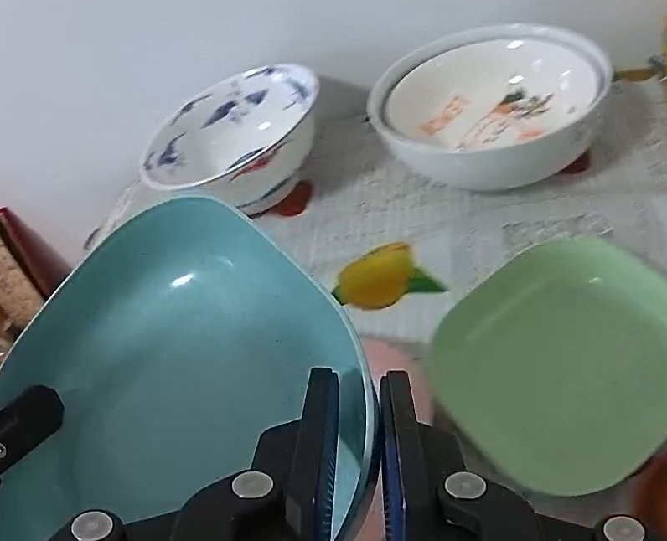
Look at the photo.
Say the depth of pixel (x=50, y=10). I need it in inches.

18.7

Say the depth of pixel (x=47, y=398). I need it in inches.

6.5

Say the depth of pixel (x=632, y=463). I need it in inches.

8.0

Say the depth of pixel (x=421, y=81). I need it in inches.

17.3

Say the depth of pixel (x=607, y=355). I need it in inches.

10.5

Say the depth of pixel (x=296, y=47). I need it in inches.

19.1

